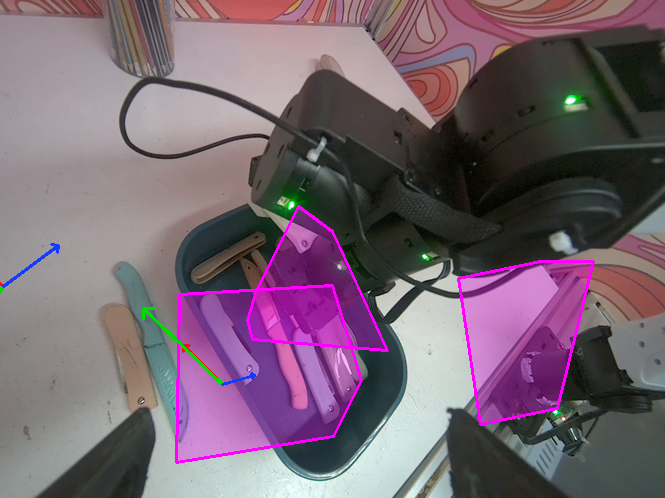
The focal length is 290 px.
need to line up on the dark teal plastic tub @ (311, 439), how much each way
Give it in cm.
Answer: Move 1.6 cm right and 19.3 cm down to align with the dark teal plastic tub @ (311, 439).
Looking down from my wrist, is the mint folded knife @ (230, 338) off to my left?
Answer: Yep
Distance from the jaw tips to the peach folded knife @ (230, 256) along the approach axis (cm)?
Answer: The peach folded knife @ (230, 256) is 23.0 cm ahead.
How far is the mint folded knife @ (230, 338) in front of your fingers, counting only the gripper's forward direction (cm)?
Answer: 17.0 cm along the approach axis.
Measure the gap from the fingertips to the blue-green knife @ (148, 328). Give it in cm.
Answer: About 23.2 cm from the blue-green knife @ (148, 328).
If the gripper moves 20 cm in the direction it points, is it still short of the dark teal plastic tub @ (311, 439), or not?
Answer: Nope
